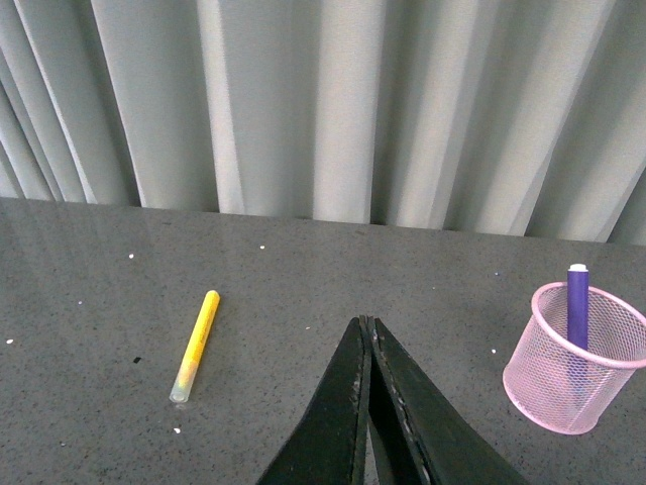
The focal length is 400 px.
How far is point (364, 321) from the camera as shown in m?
0.096

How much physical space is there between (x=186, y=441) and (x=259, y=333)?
0.125m

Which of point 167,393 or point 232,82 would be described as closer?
point 167,393

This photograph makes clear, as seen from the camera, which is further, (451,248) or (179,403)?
(451,248)

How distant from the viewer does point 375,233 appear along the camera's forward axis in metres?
0.591

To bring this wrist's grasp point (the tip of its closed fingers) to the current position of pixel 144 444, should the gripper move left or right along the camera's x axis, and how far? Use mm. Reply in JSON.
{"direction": "left", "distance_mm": 148}

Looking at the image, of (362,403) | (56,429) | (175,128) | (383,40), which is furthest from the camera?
(175,128)

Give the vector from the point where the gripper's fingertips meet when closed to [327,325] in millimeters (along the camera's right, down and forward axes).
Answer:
(-4, 60, 326)

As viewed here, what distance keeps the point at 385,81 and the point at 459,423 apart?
19.69 inches

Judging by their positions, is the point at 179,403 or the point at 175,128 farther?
the point at 175,128

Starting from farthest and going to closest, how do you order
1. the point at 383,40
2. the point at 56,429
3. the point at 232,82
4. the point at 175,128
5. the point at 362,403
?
the point at 175,128 → the point at 232,82 → the point at 383,40 → the point at 56,429 → the point at 362,403

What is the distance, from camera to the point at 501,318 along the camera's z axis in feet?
1.477

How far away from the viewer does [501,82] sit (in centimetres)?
51.3

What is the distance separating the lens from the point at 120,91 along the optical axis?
1.647 ft

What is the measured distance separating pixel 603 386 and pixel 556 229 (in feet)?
1.237

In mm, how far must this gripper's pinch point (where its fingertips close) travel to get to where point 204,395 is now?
292

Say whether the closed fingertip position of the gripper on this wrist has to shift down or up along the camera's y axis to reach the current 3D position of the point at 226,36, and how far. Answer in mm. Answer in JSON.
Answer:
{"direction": "up", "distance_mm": 266}

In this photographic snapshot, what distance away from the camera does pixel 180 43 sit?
20.04 inches

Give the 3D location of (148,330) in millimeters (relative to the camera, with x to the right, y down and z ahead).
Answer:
(-179, 84, 411)

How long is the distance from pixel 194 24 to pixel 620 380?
1.889ft

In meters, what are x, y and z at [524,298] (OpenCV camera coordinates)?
(0.242, 0.060, 0.482)

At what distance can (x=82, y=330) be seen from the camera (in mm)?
407

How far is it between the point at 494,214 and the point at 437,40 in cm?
26.4

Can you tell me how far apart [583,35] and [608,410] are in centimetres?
38.8

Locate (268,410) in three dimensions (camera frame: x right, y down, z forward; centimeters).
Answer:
(-4.6, 13.7, 34.0)

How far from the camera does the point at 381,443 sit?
8.0 cm

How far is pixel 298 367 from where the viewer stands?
0.380m
